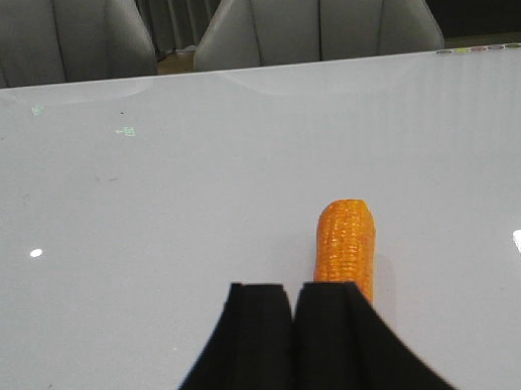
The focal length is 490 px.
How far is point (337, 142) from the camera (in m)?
0.579
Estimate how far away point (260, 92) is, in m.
0.757
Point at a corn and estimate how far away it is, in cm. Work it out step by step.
Position in the image: (346, 243)
Edge pixels: (317, 248), (375, 251)
Size in pixels = sqrt((375 - 317)**2 + (251 - 248)**2) = 58 px
Real size ~ 4.1 cm
Distance from the camera = focal length * real size / size in pixels = 490 * 4.1 / 58 = 34.6 cm
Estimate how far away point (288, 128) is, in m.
0.627
